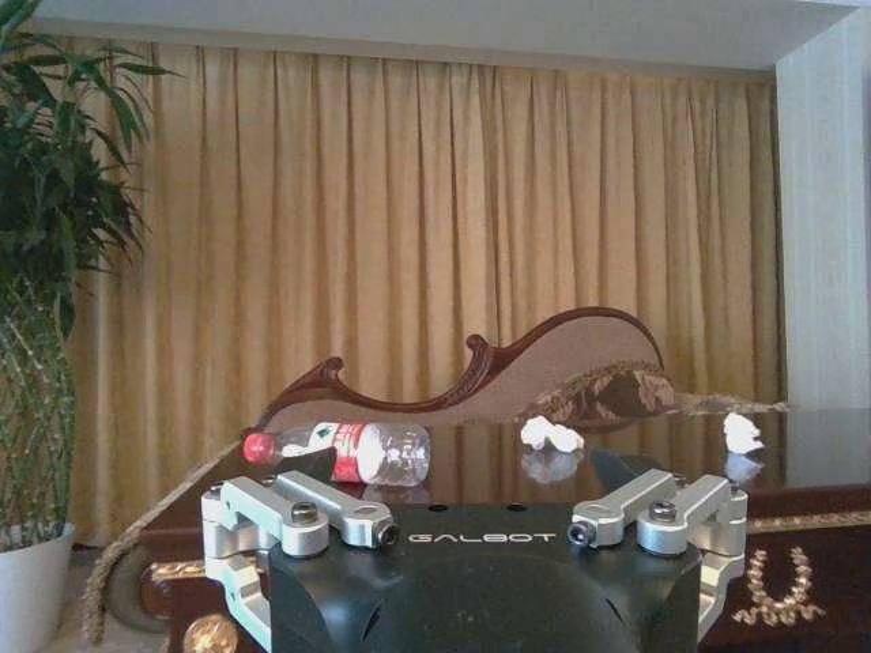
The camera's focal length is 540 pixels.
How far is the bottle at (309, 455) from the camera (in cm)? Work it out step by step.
Real size ≈ 20.3 cm
Edge pixels: (244, 455), (429, 455)
Size in the image = 429 - 244 = 185 px
Depth = focal length × real size / size in the image = 540 × 20.3 / 185 = 59.3 cm
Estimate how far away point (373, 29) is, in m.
2.294
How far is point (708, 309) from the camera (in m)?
2.932
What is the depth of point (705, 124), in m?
2.942
